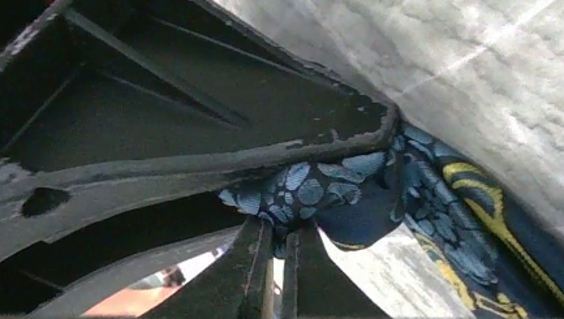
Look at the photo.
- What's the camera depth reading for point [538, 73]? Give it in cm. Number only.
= 9.6
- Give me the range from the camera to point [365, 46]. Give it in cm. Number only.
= 13.8
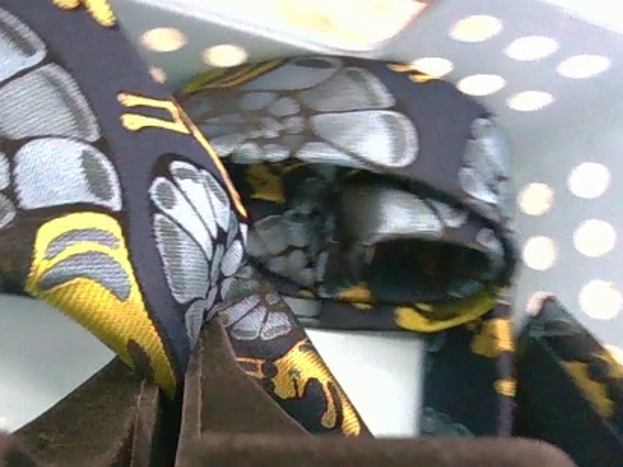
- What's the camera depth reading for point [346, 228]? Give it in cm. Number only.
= 18.0
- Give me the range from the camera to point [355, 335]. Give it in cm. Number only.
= 19.3
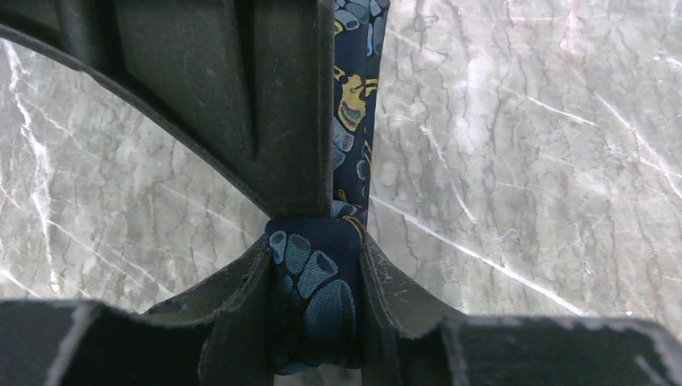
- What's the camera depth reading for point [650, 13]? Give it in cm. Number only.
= 18.4
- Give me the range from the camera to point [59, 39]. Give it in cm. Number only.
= 8.9
